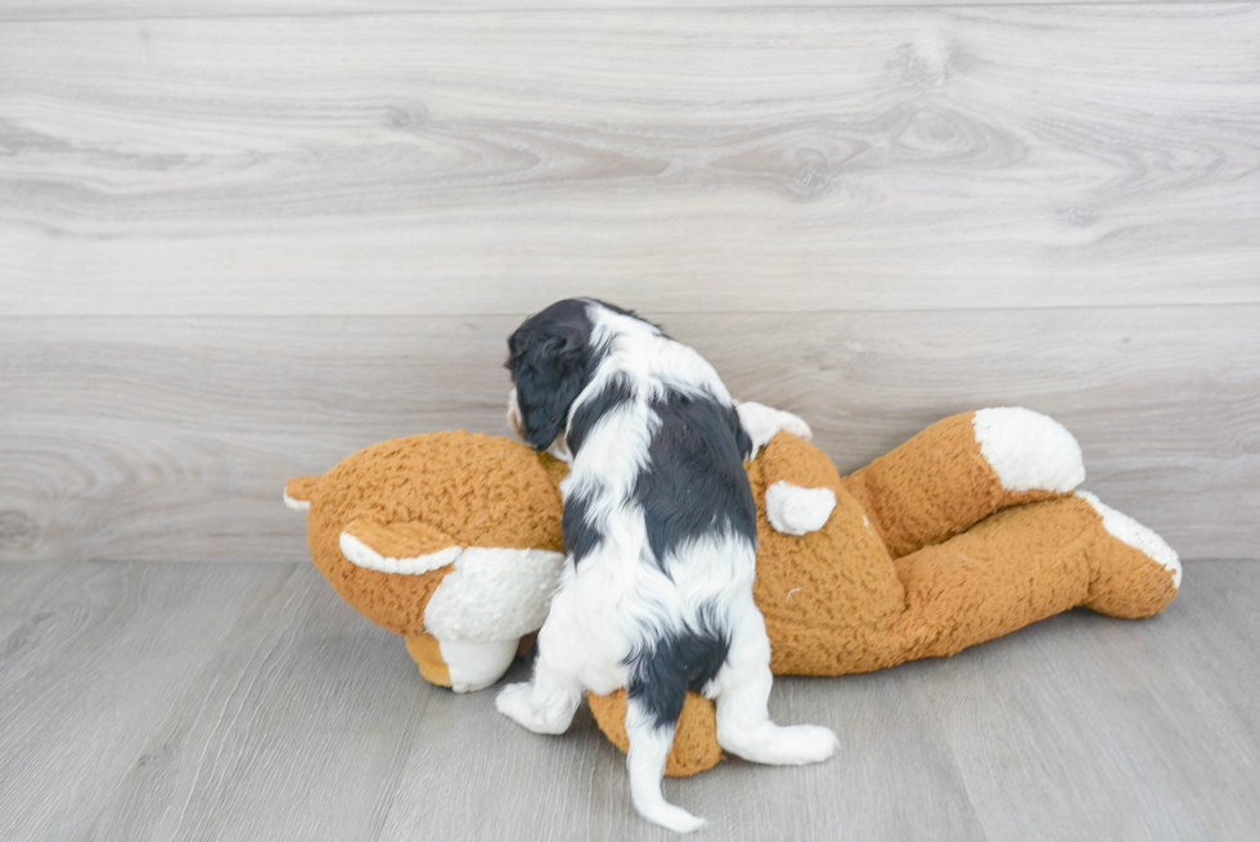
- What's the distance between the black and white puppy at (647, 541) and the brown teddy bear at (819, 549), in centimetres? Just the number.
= 15.3
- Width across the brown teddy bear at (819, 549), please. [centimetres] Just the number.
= 19.5
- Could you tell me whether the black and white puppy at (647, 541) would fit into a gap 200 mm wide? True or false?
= true
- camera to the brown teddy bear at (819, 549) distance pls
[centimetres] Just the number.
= 85.2
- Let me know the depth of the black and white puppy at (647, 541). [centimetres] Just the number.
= 75.2
